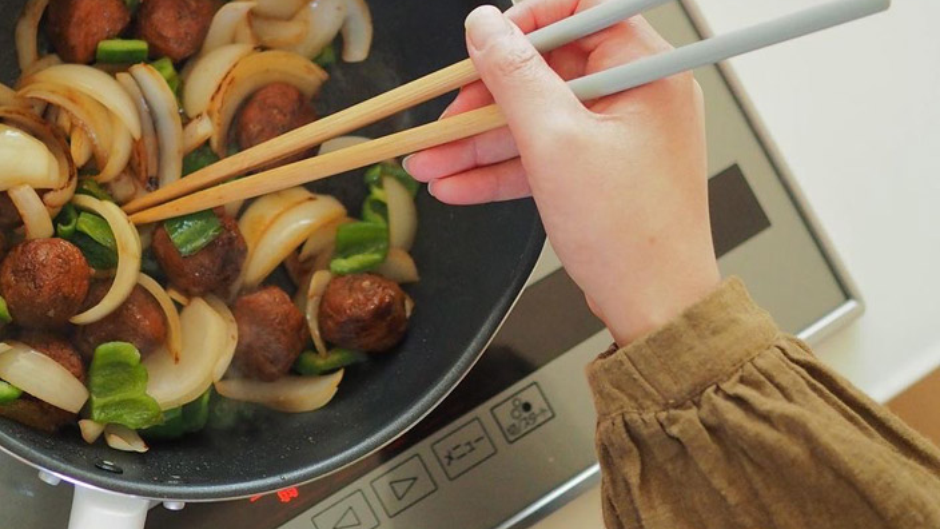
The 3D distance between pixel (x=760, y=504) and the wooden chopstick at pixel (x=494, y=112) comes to 165 millimetres.
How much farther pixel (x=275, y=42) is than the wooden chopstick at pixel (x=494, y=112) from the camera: 145 millimetres.
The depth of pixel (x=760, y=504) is 572 millimetres.
